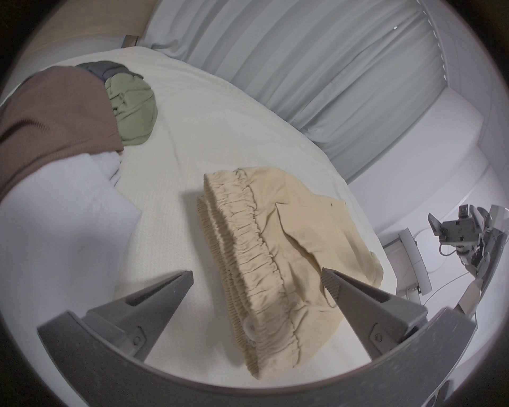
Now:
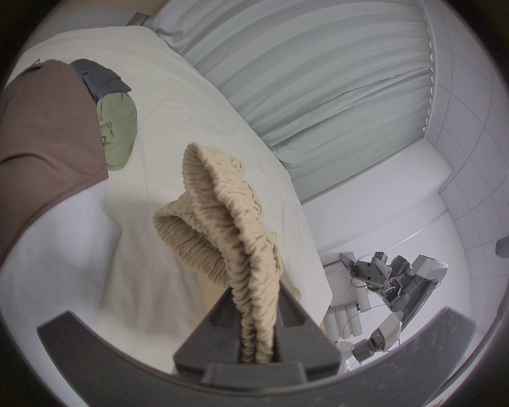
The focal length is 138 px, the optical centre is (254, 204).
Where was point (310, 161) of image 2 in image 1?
[345, 135]
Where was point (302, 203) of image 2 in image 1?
[347, 182]
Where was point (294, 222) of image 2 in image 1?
[348, 200]
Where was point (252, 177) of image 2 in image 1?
[296, 154]
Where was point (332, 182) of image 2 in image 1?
[372, 154]
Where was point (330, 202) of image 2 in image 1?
[375, 177]
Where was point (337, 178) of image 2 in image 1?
[376, 149]
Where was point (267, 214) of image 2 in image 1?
[323, 191]
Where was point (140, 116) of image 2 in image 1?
[159, 100]
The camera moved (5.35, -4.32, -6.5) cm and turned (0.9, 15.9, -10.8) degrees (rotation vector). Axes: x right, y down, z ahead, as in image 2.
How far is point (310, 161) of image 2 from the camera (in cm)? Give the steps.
In image 1: (345, 135)
Lens distortion: too large to triangulate
Depth ~ 154.8 cm
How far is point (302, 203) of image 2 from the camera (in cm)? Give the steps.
In image 1: (347, 182)
Lens distortion: too large to triangulate
Depth ~ 221.9 cm
